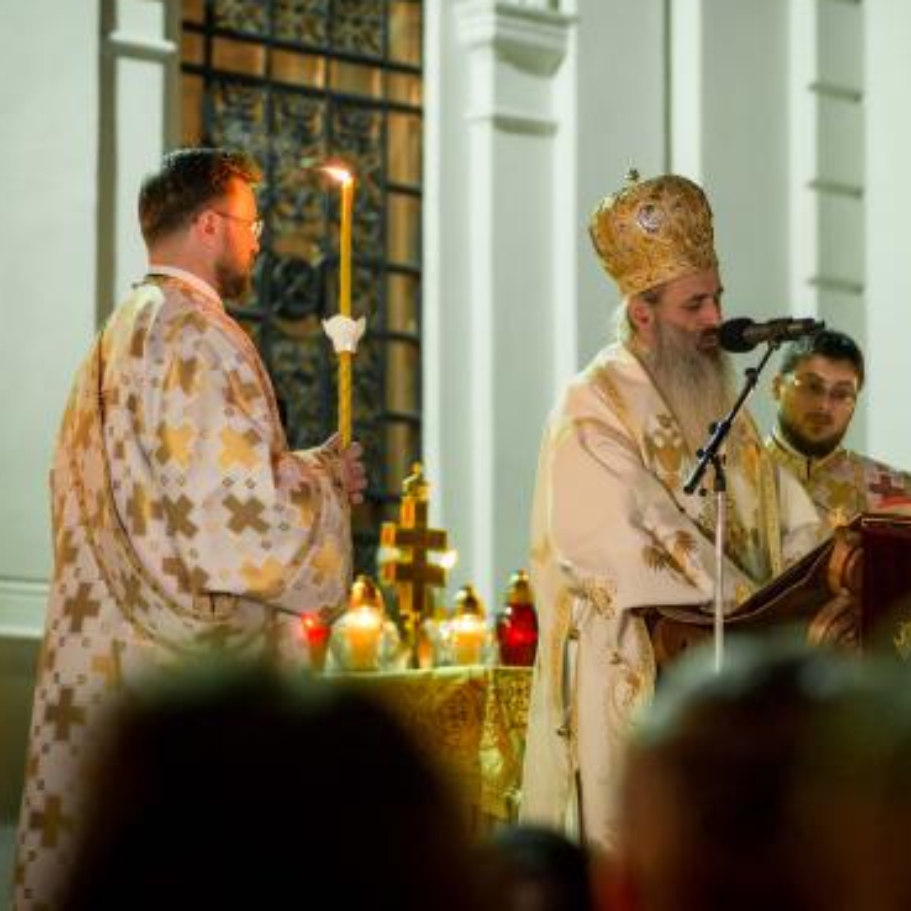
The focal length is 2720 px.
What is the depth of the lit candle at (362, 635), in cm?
910.2
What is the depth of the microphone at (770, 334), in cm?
669.5
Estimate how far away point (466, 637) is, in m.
9.480
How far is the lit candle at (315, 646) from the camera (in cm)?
854.7
